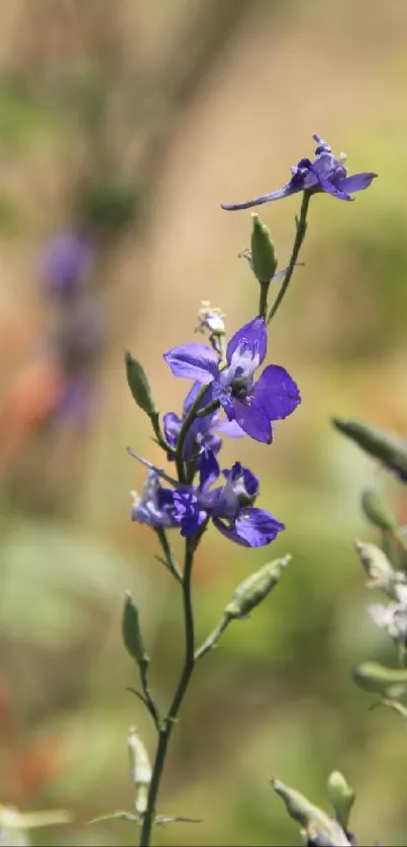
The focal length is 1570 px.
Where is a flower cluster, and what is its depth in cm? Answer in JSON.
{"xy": [206, 440], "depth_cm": 28.4}
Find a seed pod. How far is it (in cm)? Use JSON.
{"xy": [139, 769], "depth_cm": 30.0}
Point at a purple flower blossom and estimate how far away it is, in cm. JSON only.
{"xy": [315, 180], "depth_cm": 27.4}
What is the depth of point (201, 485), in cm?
27.5
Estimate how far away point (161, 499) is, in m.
0.28
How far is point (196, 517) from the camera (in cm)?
27.0
